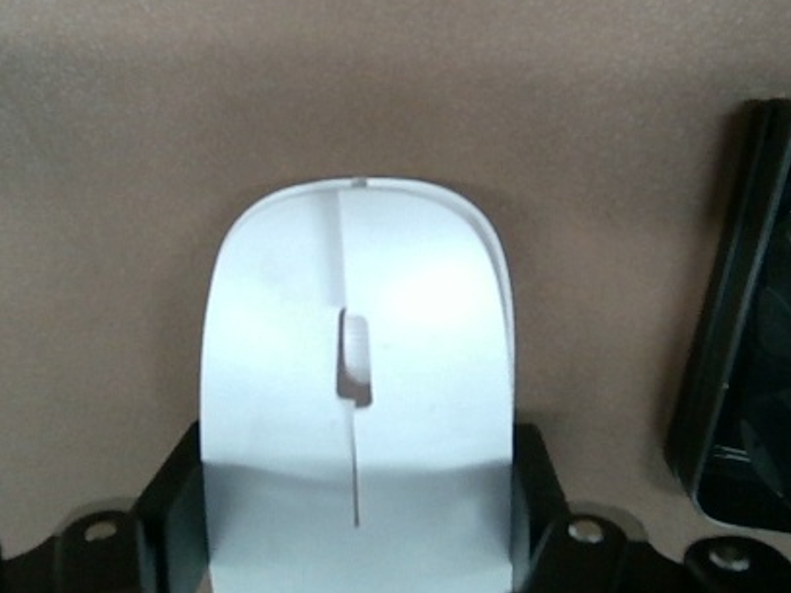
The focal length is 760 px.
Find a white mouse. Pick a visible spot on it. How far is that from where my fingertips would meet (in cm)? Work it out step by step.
Where the fingertips would meet: at (364, 487), depth ≈ 16.4 cm
White mouse: at (359, 338), depth ≈ 13.3 cm
Forward = object depth - fingertip depth = 13.3 - 16.4 = -3.1 cm
Right of the fingertips ≈ 0.1 cm
Down from the fingertips ≈ -3.8 cm
Straight-line distance = √(forward² + right² + down²) = √((-3.1)² + 0.1² + (-3.8)²) = 4.9 cm
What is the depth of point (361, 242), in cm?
13.2
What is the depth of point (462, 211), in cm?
13.4
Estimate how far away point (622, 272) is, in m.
0.150
